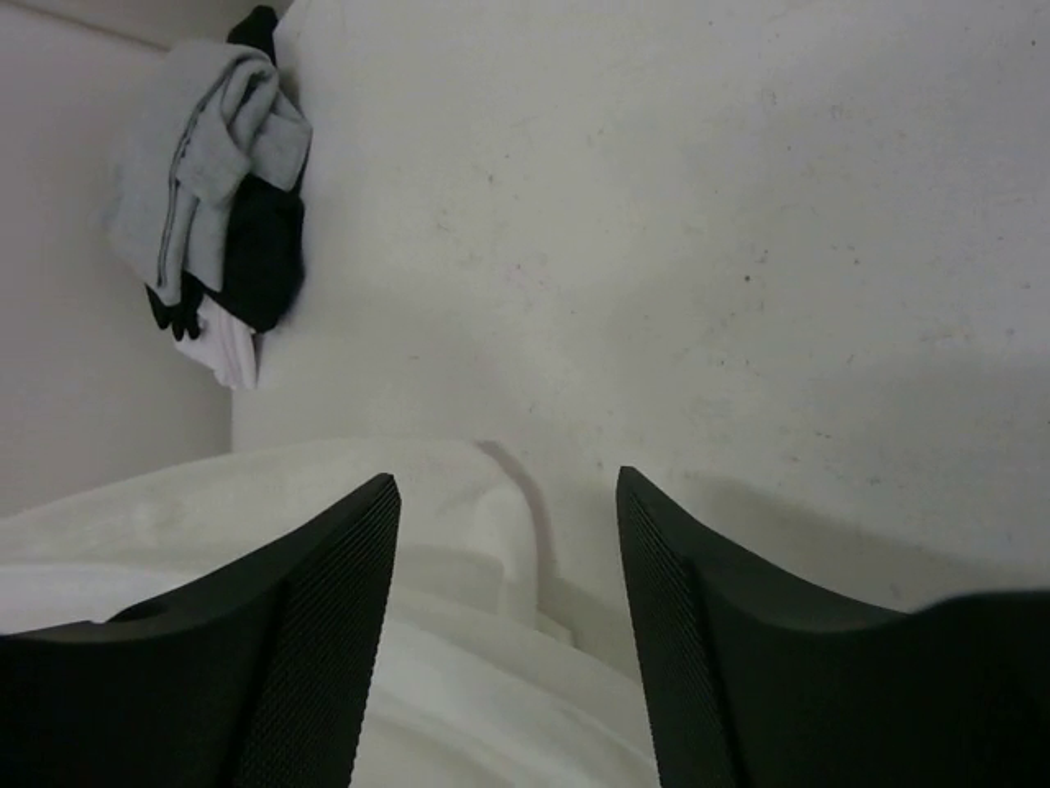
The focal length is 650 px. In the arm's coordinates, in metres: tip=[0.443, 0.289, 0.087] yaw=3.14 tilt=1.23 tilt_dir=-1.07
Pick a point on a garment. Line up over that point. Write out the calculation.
Garment: at (217, 122)
Where the gripper would land: (683, 476)
Error right in the image ≈ -0.333 m
Error up in the image ≈ 0.239 m
Image right, in the arm's axes = (cos(yaw), sin(yaw)) = (cos(3.14), sin(3.14)) = (-1.000, 0.002)
Image up, in the arm's axes = (-sin(yaw), cos(yaw)) = (-0.002, -1.000)
Move = error right * image right + error up * image up = -0.333 * (-1.000, 0.002) + 0.239 * (-0.002, -1.000) = (0.333, -0.240) m
New position = tip + move = (0.443, 0.289) + (0.333, -0.240) = (0.776, 0.049) m
Distance to move = sqrt(0.333^2 + (-0.240)^2) = 0.410 m
Lined up before the move (within 0.02 m)? 0.410 >= 0.02, so no
